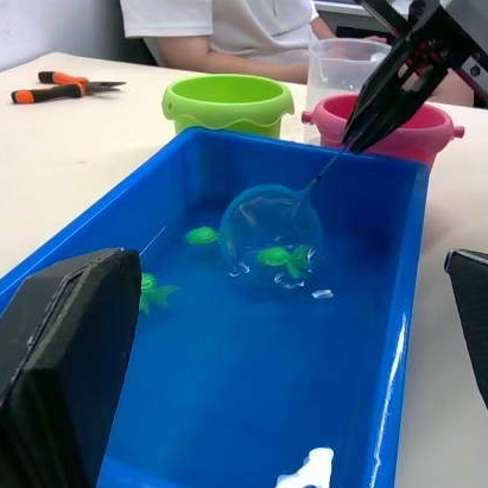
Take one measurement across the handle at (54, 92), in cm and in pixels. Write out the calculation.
Real span ≈ 9.4 cm
Edges: (12, 98), (84, 89)
Span in the image = √((84 - 12)² + (98 - 89)²) = 73 px
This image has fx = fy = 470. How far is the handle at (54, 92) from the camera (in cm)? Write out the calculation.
Distance = focal length · real span / span in the image = 470 · 9.4 / 73 = 60.5 cm
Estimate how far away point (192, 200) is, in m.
0.378
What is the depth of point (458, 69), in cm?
28.4
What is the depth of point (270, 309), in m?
0.300
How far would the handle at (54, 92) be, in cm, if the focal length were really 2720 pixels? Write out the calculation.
Distance = focal length · real span / span in the image = 2720 · 9.4 / 73 = 350.2 cm
